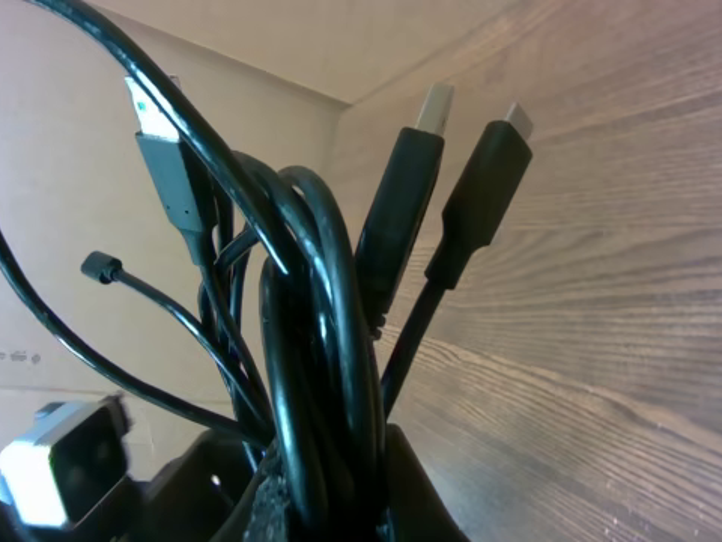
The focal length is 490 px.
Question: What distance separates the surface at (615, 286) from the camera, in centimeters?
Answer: 36.3 centimeters

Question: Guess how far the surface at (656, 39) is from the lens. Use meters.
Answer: 0.368 meters

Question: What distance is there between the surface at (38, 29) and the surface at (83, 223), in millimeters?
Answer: 310 millimeters

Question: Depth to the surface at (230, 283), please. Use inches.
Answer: 5.5 inches

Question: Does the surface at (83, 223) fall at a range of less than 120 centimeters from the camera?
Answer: yes

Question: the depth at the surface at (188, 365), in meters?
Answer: 0.914 meters

